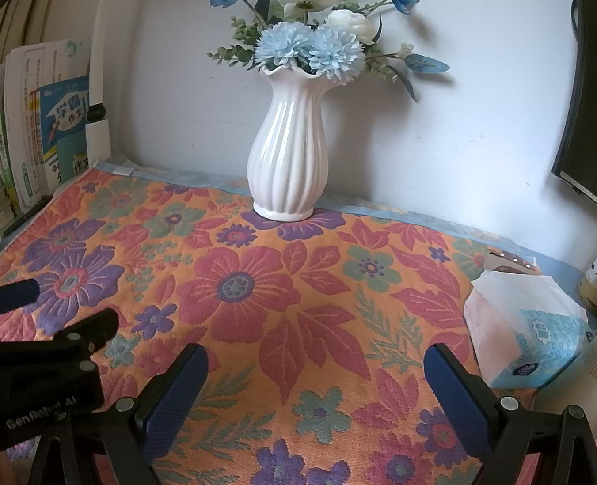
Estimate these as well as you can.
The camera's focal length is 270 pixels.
(1) How far into the scene is the white ribbed vase @ (287, 155), counting from the camera in mm? Use a full sentence.
Solution: The range from the camera to the white ribbed vase @ (287, 155) is 267 millimetres.
(2) Would you say the soft tissue pack @ (528, 331) or the spot at pixel (396, 179) is farther from the camera? Use a full sentence.
Solution: Between the soft tissue pack @ (528, 331) and the spot at pixel (396, 179), the greater distance from the camera belongs to the spot at pixel (396, 179).
(3) What's the distance to the spot at pixel (480, 413) from the camera position in mm? Use a full sentence.
Solution: The spot at pixel (480, 413) is at a depth of 51 millimetres.
(4) Would you say the spot at pixel (376, 75) is behind the spot at pixel (157, 260), depth-wise, from the camera's view? True or false?
Solution: True.
(5) How far does the camera sit from the spot at pixel (290, 256) in mm? Use a full sentence.
Solution: The spot at pixel (290, 256) lies at roughly 255 millimetres from the camera.
